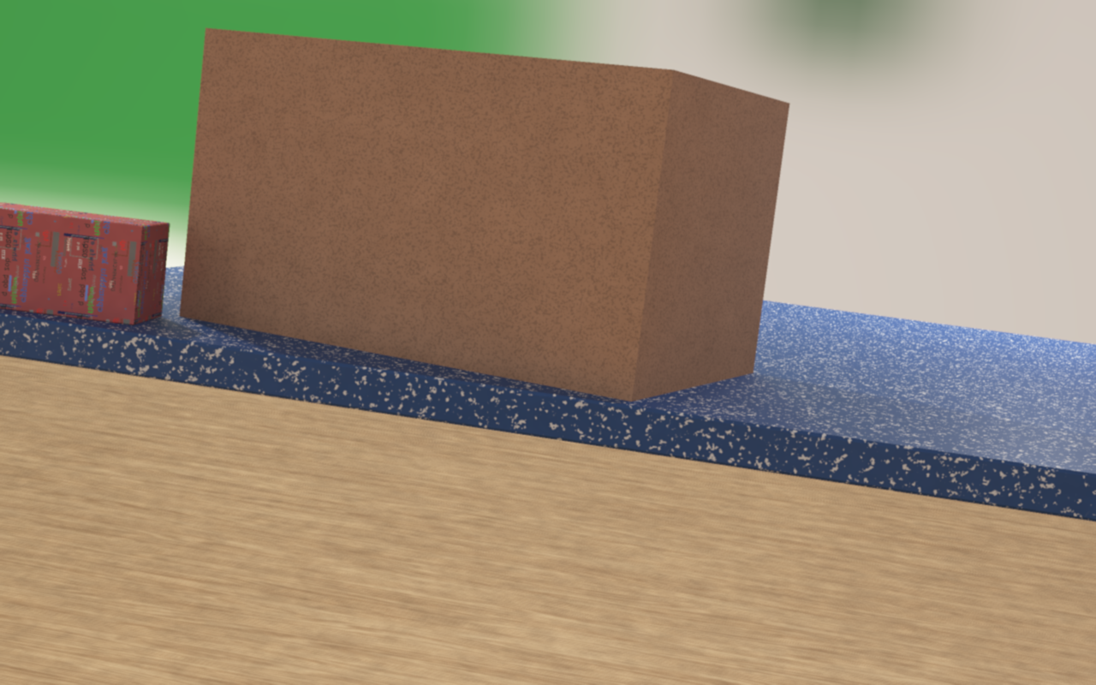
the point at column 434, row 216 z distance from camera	1.1 m
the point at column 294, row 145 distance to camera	1.1 m
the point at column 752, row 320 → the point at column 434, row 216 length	0.3 m
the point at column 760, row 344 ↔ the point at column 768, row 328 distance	0.2 m
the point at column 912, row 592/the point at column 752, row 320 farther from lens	the point at column 912, row 592
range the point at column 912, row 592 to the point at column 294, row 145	3.0 m
